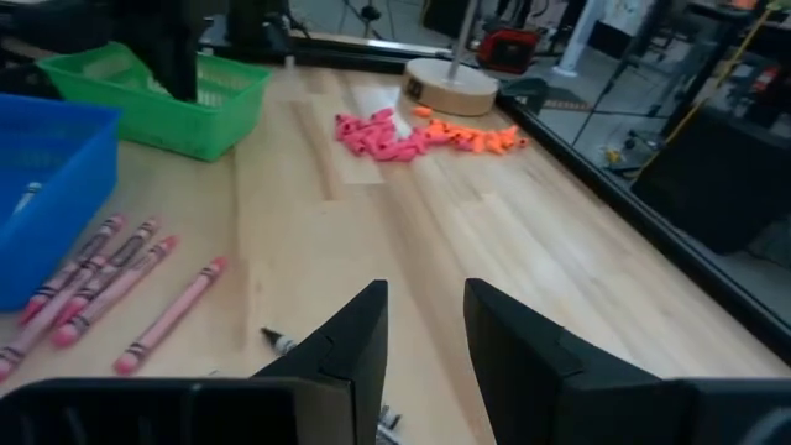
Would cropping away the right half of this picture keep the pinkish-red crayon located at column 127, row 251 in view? yes
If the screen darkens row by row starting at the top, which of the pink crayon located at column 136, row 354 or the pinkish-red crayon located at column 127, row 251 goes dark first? the pinkish-red crayon
